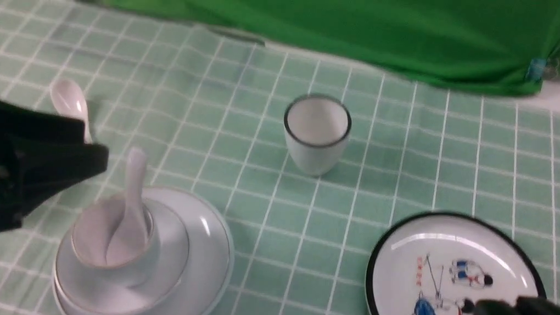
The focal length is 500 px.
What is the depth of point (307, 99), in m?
0.581
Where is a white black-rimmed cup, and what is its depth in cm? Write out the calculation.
Location: (317, 116)
Opposite edges: (317, 94), (317, 175)
Apparent span = 175 - 94 = 81 px
True span: about 9.6 cm
Depth = focal length * true span / apparent span = 500 * 9.6 / 81 = 59.3 cm
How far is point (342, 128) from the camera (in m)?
0.574
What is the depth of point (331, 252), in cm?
56.6
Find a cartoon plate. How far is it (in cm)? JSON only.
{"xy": [448, 262], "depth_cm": 56.2}
